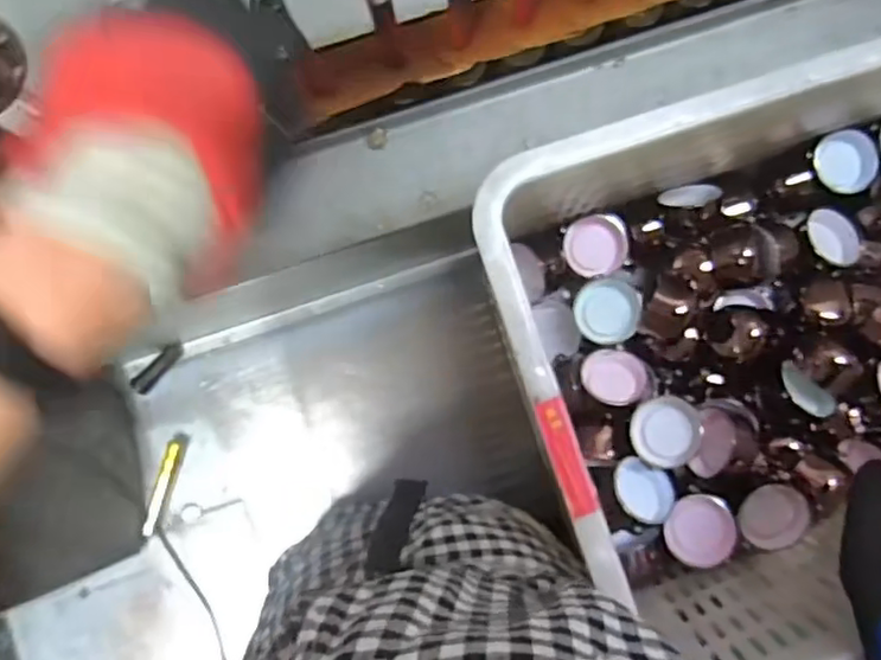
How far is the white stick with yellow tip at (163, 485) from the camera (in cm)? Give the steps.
Edge pixels: (180, 432), (148, 538)
Actual span ≈ 11.0 cm
Apparent span = √((180 − 148)² + (538 − 432)²) = 111 px
Focal length ≈ 720 px
Depth = focal length × actual span ÷ apparent span = 720 × 11.0 ÷ 111 = 71.4 cm
